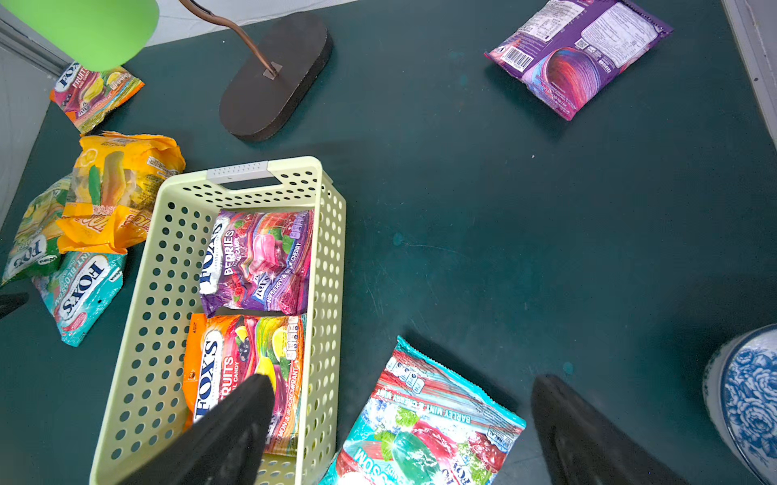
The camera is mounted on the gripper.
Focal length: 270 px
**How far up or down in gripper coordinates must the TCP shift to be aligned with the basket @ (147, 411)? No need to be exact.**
Down by 8 inches.

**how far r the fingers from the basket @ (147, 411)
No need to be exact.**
14 inches.

